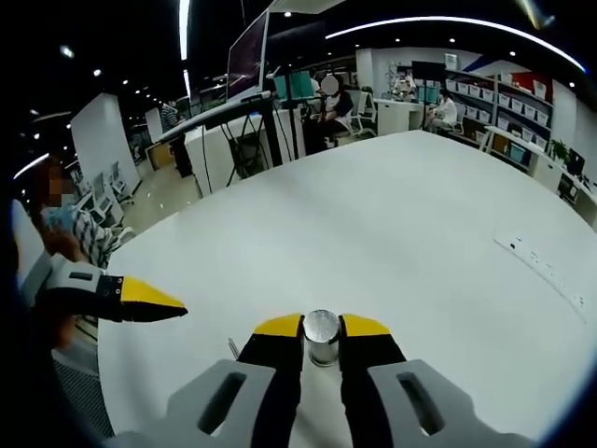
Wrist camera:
I'd like to know the distance between the gripped pin at column 322, row 330 and the surface at column 156, row 161. Answer: 543.6 cm
Estimate the distance that separates the surface at column 198, row 96 and the surface at column 304, row 301. Answer: 454.5 cm
Check which of the surface at column 198, row 96 and the surface at column 237, row 184 is farther from the camera. Answer: the surface at column 198, row 96
Which is closer to where the photo was taken from, the surface at column 304, row 301 or the gripped pin at column 322, row 330? Answer: the gripped pin at column 322, row 330
Give the range difference of the surface at column 156, row 161 relative to the surface at column 417, row 167. Answer: 318.0 cm
